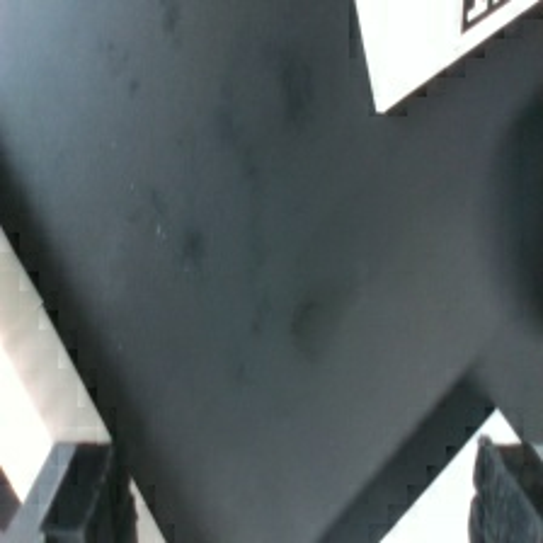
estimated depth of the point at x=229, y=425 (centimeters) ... 18.4
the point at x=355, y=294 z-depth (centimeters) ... 17.6
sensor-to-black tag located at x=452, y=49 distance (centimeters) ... 15.8
